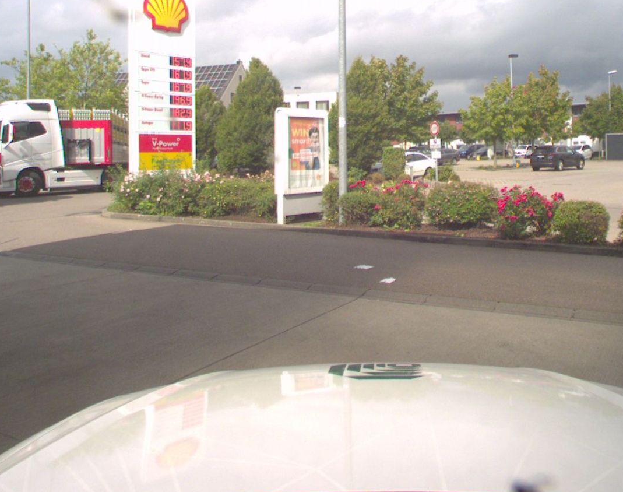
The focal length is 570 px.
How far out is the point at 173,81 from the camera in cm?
1776

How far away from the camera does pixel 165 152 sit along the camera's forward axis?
17996 millimetres

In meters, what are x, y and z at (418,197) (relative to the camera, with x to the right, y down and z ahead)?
(2.10, -0.92, 10.79)

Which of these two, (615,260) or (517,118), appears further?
(517,118)

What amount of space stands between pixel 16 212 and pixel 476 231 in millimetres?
14843

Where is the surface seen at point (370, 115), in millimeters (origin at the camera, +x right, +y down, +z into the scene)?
(2834, -6044, 25749)

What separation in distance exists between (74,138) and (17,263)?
16715 mm

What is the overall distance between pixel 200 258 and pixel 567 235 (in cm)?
575

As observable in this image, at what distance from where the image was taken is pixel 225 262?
28.5 ft

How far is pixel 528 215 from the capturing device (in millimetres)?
9122

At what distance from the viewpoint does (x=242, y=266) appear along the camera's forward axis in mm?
8312

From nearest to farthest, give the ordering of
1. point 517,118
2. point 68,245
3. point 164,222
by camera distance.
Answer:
point 68,245
point 164,222
point 517,118

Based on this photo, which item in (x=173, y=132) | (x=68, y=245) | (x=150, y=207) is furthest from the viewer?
(x=173, y=132)

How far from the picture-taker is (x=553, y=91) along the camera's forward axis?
3902 cm

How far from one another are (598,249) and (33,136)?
21939mm

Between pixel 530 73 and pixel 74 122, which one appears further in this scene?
pixel 530 73

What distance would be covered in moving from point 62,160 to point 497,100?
1033 inches

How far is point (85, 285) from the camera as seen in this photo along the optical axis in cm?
771

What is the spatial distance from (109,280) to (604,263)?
21.7 ft

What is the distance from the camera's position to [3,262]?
386 inches

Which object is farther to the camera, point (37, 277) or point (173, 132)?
point (173, 132)

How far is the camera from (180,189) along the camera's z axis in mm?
14781

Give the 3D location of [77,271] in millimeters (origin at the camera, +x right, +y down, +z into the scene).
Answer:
(-3274, 308, 8588)
